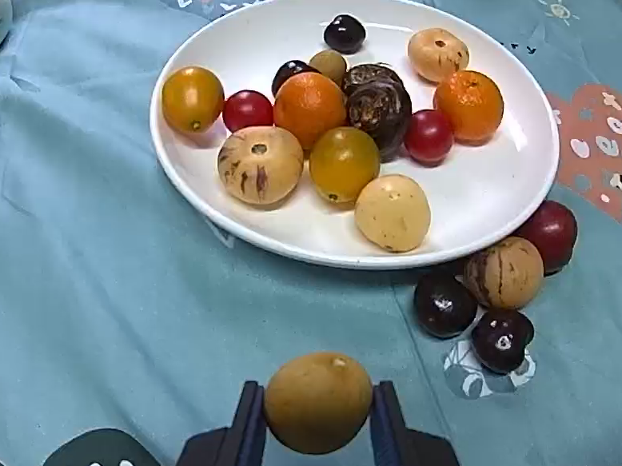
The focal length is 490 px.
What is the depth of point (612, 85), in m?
0.35
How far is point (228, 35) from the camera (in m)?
0.33
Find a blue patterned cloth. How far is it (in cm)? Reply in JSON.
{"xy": [60, 273], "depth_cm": 24.9}
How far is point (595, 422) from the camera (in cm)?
21.9
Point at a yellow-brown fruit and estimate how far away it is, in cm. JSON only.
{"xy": [317, 412], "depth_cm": 10.8}
